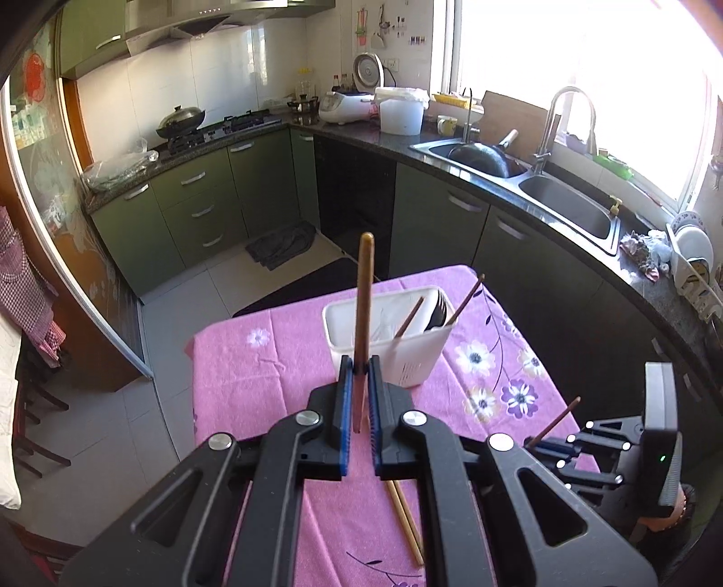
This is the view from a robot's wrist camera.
Of the spot at (261, 283) and the spot at (278, 441), the one with the larger depth is the spot at (261, 283).
From the lens, the spot at (144, 365) is about 106.1 cm away.
The spot at (474, 407) has a depth from the camera of 37.8 cm.
The distance from the camera to the spot at (444, 259) is 101.6 cm.
Judging by eye, the spot at (405, 244) is 116.5 cm from the camera.
From the lens, the spot at (277, 192) is about 166.5 cm away.
